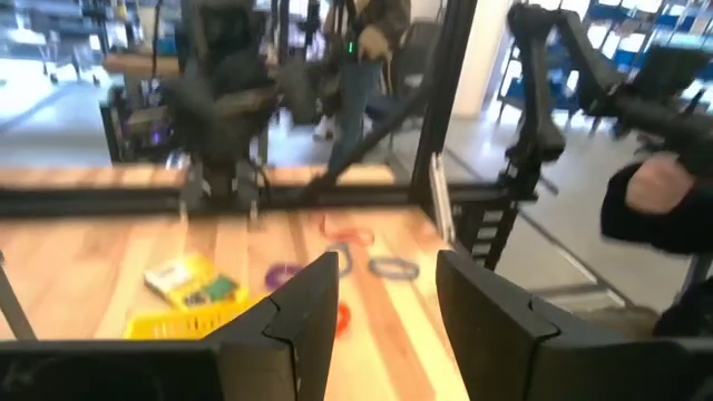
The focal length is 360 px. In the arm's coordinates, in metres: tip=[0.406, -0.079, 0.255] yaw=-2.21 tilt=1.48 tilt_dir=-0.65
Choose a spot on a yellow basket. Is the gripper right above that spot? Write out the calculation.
Yellow basket: at (186, 324)
Spot straight below the gripper: below the image
Gap right in the image ≈ -0.157 m
Gap up in the image ≈ 0.172 m
Image right, in the arm's axes = (cos(yaw), sin(yaw)) = (cos(-2.21), sin(-2.21)) = (-0.597, -0.803)
Image up, in the arm's axes = (-sin(yaw), cos(yaw)) = (0.803, -0.597)
Move = gap right × image right + gap up × image up = -0.157 × (-0.597, -0.803) + 0.172 × (0.803, -0.597) = (0.232, 0.023) m
Goal = tip + move = (0.406, -0.079) + (0.232, 0.023) = (0.638, -0.056) m
Length of the move = √(0.232² + 0.023²) = 0.233 m
Lined up (within 0.02 m)? 0.233 ≥ 0.02, so no
